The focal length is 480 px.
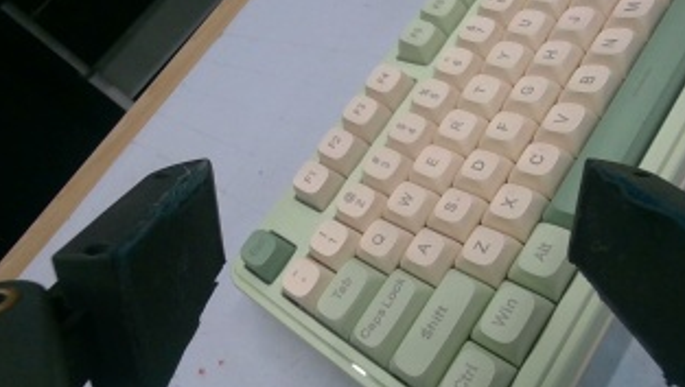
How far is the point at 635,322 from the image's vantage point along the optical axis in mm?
81

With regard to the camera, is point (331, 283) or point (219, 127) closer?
point (331, 283)

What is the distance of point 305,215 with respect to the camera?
0.212 meters

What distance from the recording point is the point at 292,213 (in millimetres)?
216

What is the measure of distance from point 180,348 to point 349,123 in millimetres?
147

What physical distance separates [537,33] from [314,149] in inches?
5.32

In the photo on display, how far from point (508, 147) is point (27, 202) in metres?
1.783

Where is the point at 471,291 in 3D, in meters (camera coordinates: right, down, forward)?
(0.042, 0.032, 0.151)

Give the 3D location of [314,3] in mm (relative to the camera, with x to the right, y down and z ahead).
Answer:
(-21, -147, 377)

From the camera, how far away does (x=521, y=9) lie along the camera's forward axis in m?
0.207

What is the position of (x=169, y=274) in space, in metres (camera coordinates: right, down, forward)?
(-0.029, 0.014, 0.082)

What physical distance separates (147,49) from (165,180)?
1.704m

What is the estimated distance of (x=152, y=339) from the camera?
0.250 ft

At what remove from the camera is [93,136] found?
160.9 centimetres

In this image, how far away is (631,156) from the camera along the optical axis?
0.502 feet

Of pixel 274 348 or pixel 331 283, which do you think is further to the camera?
pixel 274 348

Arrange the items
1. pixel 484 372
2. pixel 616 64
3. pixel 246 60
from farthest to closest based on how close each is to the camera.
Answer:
pixel 246 60, pixel 616 64, pixel 484 372

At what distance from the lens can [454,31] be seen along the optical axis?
226 mm

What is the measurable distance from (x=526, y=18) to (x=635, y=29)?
1.72 inches

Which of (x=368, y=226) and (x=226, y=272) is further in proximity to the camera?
(x=226, y=272)

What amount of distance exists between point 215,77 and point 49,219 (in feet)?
0.653

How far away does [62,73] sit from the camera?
1.489m

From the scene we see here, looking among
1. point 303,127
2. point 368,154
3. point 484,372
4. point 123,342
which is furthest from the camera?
point 303,127
